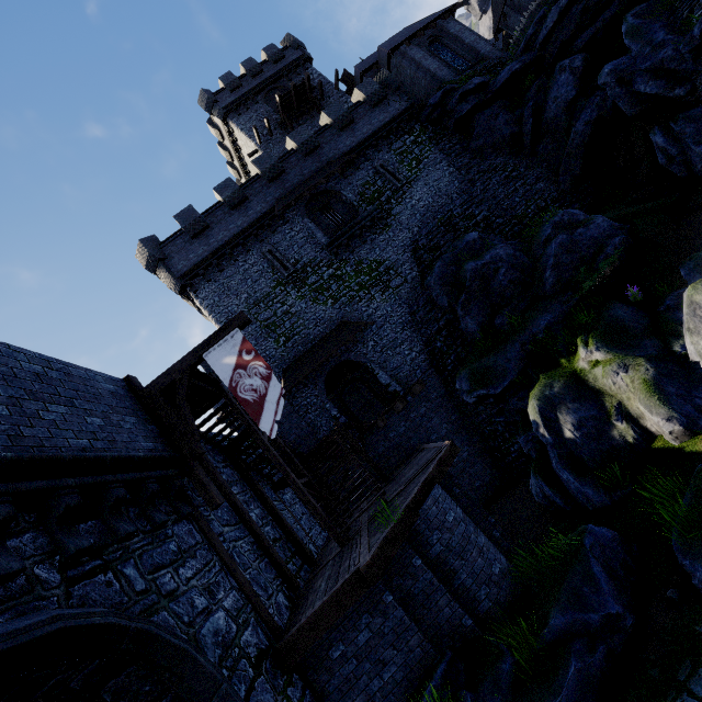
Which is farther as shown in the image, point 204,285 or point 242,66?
point 242,66

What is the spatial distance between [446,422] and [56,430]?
16.1m

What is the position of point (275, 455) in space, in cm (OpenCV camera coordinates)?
(-219, 306, 1025)

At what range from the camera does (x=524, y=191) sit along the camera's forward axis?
21.3m

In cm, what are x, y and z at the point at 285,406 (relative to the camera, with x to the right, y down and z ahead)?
(-348, 295, 1872)

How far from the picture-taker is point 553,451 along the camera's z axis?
10.7 m

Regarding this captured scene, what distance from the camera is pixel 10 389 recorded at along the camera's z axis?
5.26 m

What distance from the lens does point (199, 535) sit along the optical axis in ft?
25.0

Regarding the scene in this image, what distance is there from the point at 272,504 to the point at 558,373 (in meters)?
10.8

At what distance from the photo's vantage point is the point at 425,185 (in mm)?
22484

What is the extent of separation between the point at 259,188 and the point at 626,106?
19.7 meters

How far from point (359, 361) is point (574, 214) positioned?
41.8 ft

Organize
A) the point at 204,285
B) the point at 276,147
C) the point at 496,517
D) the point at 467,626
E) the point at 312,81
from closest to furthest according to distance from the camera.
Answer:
the point at 467,626 < the point at 496,517 < the point at 204,285 < the point at 276,147 < the point at 312,81

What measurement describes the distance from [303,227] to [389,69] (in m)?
15.5

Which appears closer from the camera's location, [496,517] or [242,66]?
[496,517]

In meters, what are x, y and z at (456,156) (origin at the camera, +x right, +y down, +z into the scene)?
(6.91, -12.71, 22.91)

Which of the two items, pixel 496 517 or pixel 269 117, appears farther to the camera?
pixel 269 117

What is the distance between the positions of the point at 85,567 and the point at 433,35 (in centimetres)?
3516

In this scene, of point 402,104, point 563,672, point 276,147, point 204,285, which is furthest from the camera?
point 276,147

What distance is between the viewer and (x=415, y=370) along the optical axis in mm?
19125

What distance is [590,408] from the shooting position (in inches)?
418

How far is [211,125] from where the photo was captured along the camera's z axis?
112 feet

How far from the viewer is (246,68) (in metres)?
32.3
